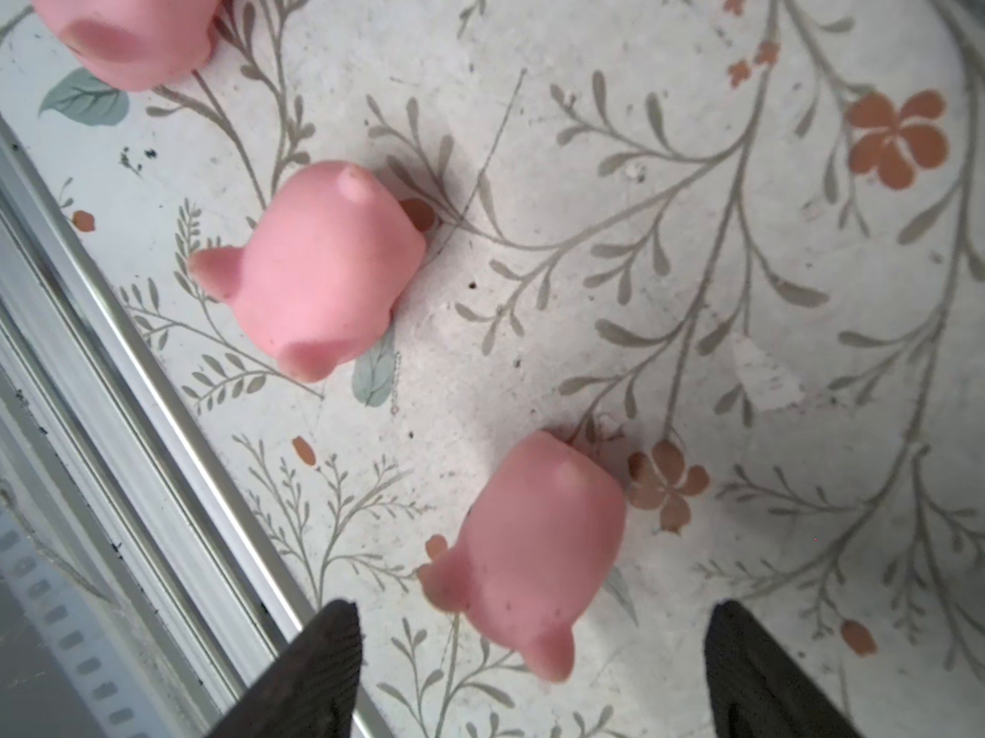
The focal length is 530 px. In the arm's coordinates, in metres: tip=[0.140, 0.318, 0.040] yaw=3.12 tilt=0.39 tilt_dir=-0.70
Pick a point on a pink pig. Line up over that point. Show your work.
Pink pig: pixel (522, 573)
Where the gripper would land: (538, 604)
Error right in the picture ≈ -0.003 m
Error up in the picture ≈ 0.006 m
Picture right, in the arm's axes = (cos(yaw), sin(yaw)) = (cos(3.12), sin(3.12)) = (-1.000, 0.022)
Picture up, in the arm's axes = (-sin(yaw), cos(yaw)) = (-0.022, -1.000)
Move = error right × picture right + error up × picture up = -0.003 × (-1.000, 0.022) + 0.006 × (-0.022, -1.000) = (0.003, -0.006) m
Target = tip + move = (0.140, 0.318) + (0.003, -0.006) = (0.143, 0.312) m
Length of the move = √(0.003² + (-0.006)²) = 0.007 m
Lined up already (within 0.02 m)? 0.007 < 0.02, so yes
